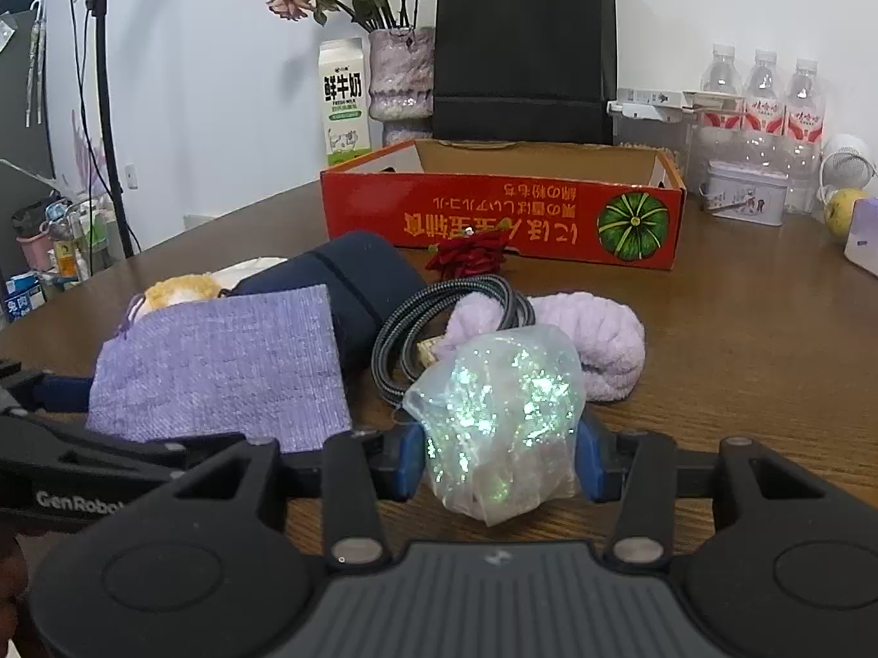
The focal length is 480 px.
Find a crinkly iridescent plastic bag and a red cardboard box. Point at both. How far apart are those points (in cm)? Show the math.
Crinkly iridescent plastic bag: at (499, 412), depth ≈ 12.3 cm
Red cardboard box: at (493, 216), depth ≈ 39.9 cm
Offset across the image ≈ 9.9 cm
Depth offset = 39.9 - 12.3 = 27.6 cm
Straight-line distance = sqrt(offset across the image^2 + depth offset^2) = sqrt(9.9^2 + 27.6^2) = 29.3 cm
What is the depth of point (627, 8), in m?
0.597
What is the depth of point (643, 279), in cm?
37.2
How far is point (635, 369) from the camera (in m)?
0.219
